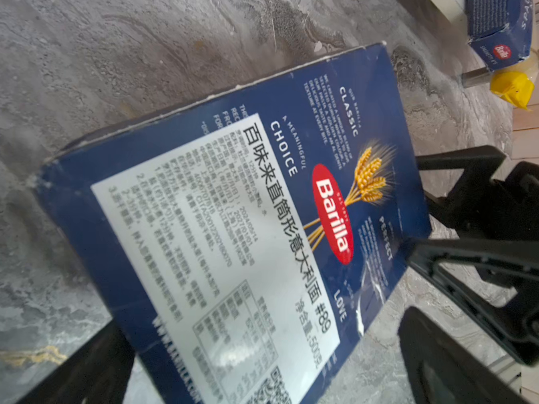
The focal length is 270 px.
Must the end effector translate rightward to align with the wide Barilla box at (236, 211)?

no

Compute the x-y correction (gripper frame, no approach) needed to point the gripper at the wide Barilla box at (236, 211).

left by 1.1 centimetres; up by 2.8 centimetres

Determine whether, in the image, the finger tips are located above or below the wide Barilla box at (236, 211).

below

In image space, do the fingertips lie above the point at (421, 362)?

yes

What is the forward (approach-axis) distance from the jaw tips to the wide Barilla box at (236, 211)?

2.5 centimetres

